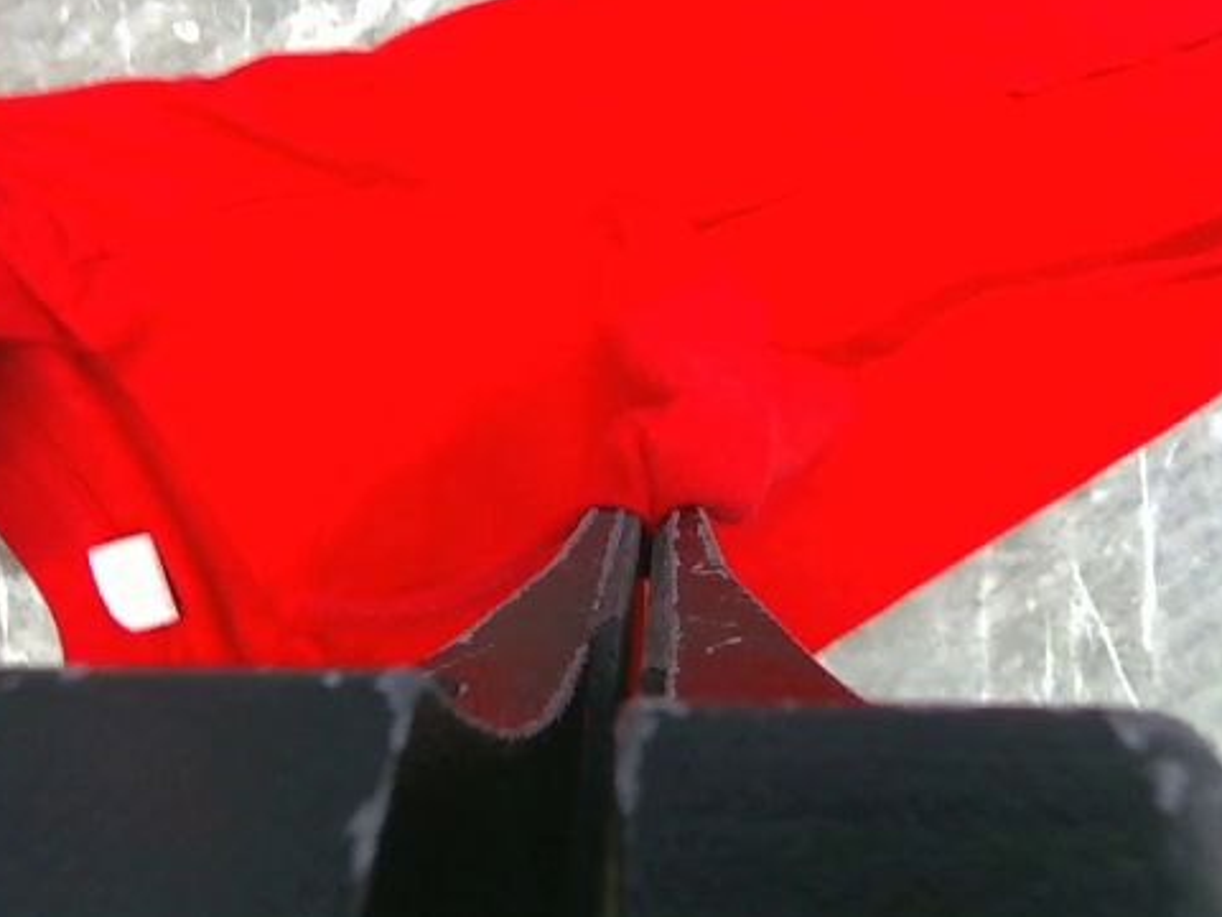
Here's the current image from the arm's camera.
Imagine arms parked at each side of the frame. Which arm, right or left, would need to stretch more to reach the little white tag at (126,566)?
Right.
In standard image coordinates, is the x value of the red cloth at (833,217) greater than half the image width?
Yes.
